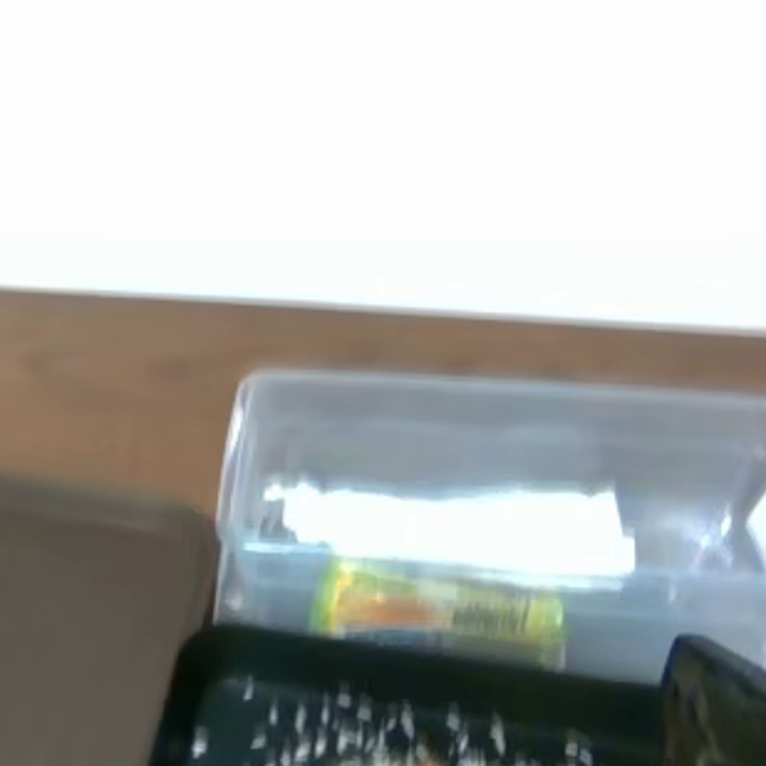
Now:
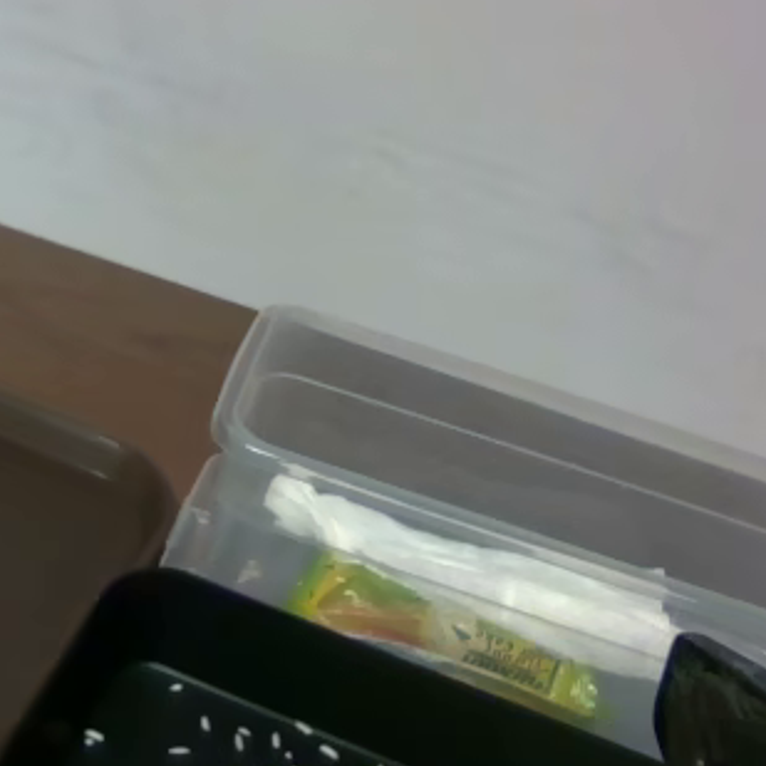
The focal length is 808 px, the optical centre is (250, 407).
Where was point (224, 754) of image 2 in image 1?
[290, 737]
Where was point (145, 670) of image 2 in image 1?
[223, 687]
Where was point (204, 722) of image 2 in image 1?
[272, 716]
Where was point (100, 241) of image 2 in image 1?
[101, 279]
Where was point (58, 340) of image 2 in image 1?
[93, 400]
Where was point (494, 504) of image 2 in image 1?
[467, 471]
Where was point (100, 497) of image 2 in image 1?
[161, 547]
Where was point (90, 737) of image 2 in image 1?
[196, 751]
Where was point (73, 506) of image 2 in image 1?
[142, 564]
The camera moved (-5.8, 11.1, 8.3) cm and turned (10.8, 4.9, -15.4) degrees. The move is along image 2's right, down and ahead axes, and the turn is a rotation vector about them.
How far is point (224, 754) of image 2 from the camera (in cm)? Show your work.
Match in image 1: (290, 737)
Lens distortion: small
Corrected for the turn = (290, 737) rotated by (-10.8, -4.9, 15.4) degrees = (101, 921)
Parallax in y = 921 − 754 = 167 px
Pixels from centre = 921 − 407 = 514 px
Depth = (focal length × move down − pixels from centre × move ahead) ÷ parallax = (808 × 11.1 − 514 × 8.3) ÷ 167 = (8968.8 − 4266.2) ÷ 167 = 4702.6 ÷ 167 = 28.2 cm
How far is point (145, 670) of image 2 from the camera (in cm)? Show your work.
Match in image 1: (223, 687)
Lens distortion: small
Corrected for the turn = (223, 687) rotated by (-10.8, -4.9, 15.4) degrees = (46, 845)
Parallax in y = 845 − 670 = 175 px
Pixels from centre = 845 − 407 = 438 px
Depth = (focal length × move down − pixels from centre × move ahead) ÷ parallax = (808 × 11.1 − 438 × 8.3) ÷ 175 = (8968.8 − 3635.4) ÷ 175 = 5333.4 ÷ 175 = 30.5 cm
